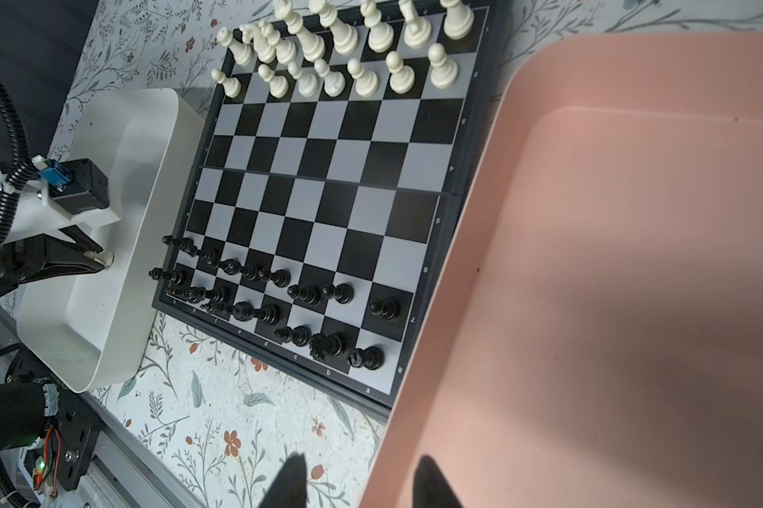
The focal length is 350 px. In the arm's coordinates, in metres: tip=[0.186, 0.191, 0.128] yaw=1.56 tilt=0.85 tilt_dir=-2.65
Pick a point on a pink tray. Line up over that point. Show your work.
Pink tray: at (637, 404)
Spot straight below the gripper: (457, 422)
Offset right in the image ~ 0.082 m
Offset up in the image ~ 0.012 m
Image right, in the arm's axes = (cos(yaw), sin(yaw)) = (cos(1.56), sin(1.56)) = (0.011, 1.000)
Image up, in the arm's axes = (-sin(yaw), cos(yaw)) = (-1.000, 0.011)
Move = offset right * image right + offset up * image up = 0.082 * (0.011, 1.000) + 0.012 * (-1.000, 0.011) = (-0.011, 0.082) m
New position = tip + move = (0.186, 0.191) + (-0.011, 0.082) = (0.175, 0.273) m
Length of the move = sqrt((-0.011)**2 + 0.082**2) = 0.083 m
Lined up to begin with (within 0.02 m)? 0.083 >= 0.02, so no
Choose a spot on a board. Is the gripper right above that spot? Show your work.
Board: at (327, 188)
Spot straight below the gripper: (457, 422)
Offset right in the image ~ -0.072 m
Offset up in the image ~ 0.138 m
Image right, in the arm's axes = (cos(yaw), sin(yaw)) = (cos(1.56), sin(1.56)) = (0.011, 1.000)
Image up, in the arm's axes = (-sin(yaw), cos(yaw)) = (-1.000, 0.011)
Move = offset right * image right + offset up * image up = -0.072 * (0.011, 1.000) + 0.138 * (-1.000, 0.011) = (-0.139, -0.070) m
New position = tip + move = (0.186, 0.191) + (-0.139, -0.070) = (0.047, 0.121) m
Length of the move = sqrt((-0.139)**2 + (-0.070)**2) = 0.156 m
Lined up (within 0.02 m)? 0.156 >= 0.02, so no
